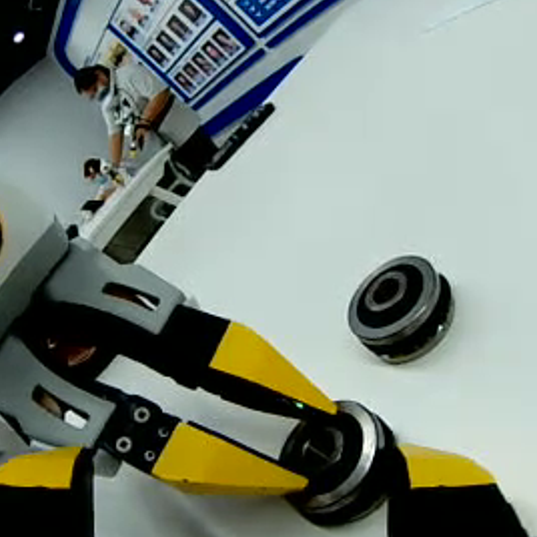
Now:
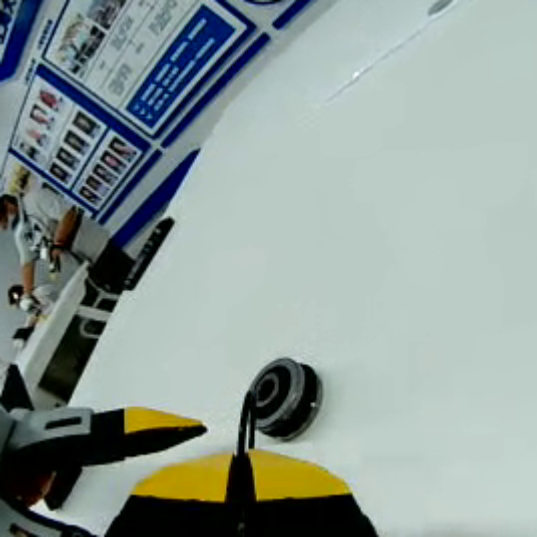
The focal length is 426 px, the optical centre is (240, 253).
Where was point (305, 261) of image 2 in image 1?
[439, 159]
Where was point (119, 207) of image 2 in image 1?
[213, 98]
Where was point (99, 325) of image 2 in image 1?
[170, 209]
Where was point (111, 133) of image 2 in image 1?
[216, 24]
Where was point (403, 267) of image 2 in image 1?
out of view
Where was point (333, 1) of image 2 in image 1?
out of view
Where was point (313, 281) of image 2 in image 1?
[449, 181]
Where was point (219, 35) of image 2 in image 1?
out of view
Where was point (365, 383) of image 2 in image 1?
[513, 311]
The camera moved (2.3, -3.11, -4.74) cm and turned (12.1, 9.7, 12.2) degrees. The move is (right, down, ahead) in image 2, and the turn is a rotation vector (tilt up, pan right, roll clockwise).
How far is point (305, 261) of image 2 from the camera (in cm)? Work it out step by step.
Same point in image 1: (439, 159)
Lens distortion: too large to triangulate
Depth: about 30.9 cm
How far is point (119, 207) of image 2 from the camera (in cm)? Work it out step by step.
Same point in image 1: (213, 98)
Lens distortion: too large to triangulate
Depth: about 361.7 cm
